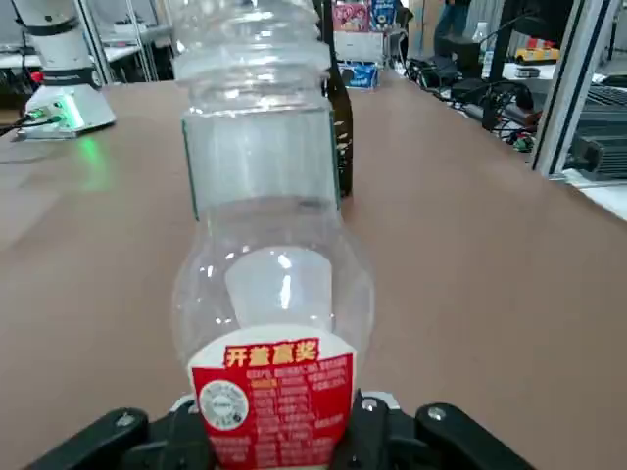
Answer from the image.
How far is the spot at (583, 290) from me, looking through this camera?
roughly 41.2 centimeters
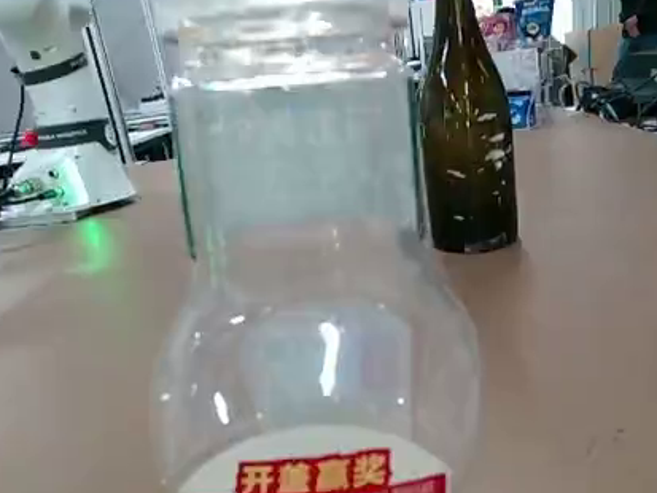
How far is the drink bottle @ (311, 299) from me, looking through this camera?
roughly 9.7 centimeters
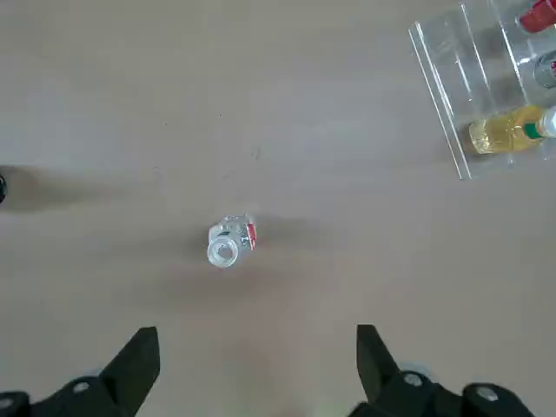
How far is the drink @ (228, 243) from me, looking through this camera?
roughly 44.7 centimeters
